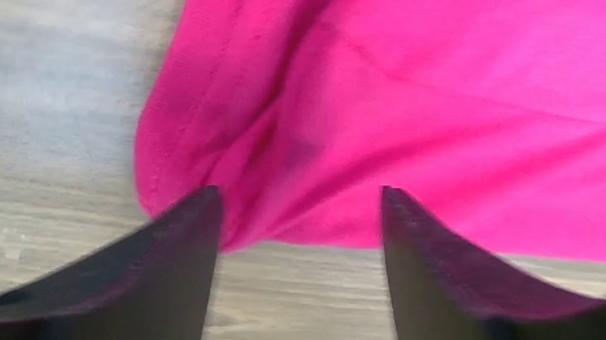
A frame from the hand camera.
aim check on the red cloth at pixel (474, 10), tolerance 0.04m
No.

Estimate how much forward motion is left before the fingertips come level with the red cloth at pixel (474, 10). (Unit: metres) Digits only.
0.056

